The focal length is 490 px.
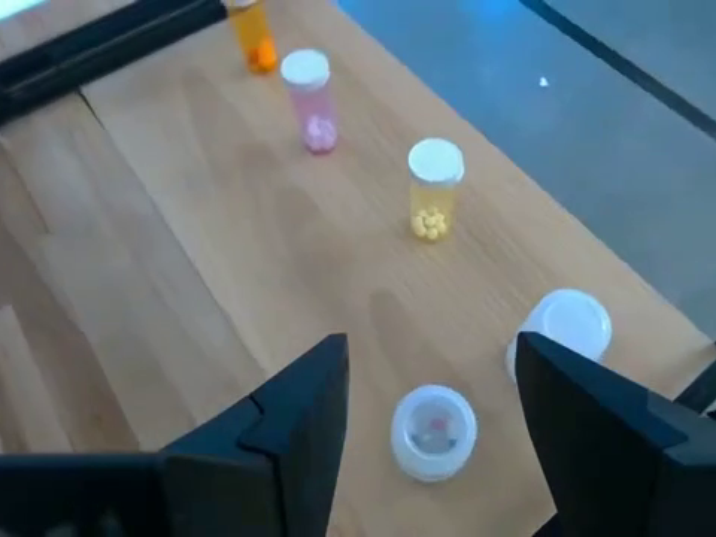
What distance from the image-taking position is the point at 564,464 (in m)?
0.080

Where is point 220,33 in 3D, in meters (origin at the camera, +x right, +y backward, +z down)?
(-0.106, -0.380, -0.182)

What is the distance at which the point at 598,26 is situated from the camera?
1783 millimetres

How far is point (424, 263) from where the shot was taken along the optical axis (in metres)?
0.277

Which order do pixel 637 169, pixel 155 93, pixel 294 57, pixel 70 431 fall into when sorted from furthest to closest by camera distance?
pixel 637 169
pixel 70 431
pixel 155 93
pixel 294 57

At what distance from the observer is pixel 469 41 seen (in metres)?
1.803

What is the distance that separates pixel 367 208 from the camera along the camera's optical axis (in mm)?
297

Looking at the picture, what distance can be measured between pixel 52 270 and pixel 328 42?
0.333m

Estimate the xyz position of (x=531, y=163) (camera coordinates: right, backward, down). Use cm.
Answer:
(56.3, -152.3, -34.0)

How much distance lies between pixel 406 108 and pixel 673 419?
0.298 meters

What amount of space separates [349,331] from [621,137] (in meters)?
1.617

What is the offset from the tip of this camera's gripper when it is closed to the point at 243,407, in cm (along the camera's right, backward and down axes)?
(-3.5, 3.6, 0.2)

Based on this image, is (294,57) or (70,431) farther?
(70,431)

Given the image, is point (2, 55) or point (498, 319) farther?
point (2, 55)

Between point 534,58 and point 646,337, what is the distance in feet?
5.799

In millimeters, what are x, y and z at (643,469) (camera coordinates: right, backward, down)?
(36, -59, 26)

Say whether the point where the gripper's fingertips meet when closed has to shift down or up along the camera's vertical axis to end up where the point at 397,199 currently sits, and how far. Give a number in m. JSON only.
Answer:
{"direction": "up", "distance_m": 0.061}

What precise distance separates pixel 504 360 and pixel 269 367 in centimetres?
12.3

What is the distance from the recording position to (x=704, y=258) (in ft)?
4.312

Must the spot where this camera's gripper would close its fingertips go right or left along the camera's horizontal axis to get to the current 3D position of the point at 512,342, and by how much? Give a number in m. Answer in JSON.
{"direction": "right", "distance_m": 0.060}

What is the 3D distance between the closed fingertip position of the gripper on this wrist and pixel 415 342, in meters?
0.151

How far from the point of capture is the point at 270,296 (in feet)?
0.904

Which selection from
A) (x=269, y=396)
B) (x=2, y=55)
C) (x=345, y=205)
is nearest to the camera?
(x=269, y=396)

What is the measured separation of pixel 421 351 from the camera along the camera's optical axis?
0.833 feet

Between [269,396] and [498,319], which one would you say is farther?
[498,319]

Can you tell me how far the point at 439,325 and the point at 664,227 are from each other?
4.661ft

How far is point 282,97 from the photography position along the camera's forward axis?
0.344m
